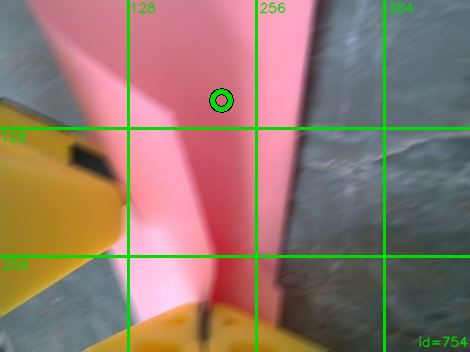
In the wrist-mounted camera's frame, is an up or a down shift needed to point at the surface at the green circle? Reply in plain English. In my own camera frame, to point at the surface at the green circle I have to go up.
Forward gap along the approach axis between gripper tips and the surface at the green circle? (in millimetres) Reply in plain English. Along the tool axis, the surface at the green circle sits beyond the tool tip by 15 mm.
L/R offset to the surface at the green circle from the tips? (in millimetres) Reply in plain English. In the left-right direction, the surface at the green circle is displaced from the claw by 3 mm to the right.
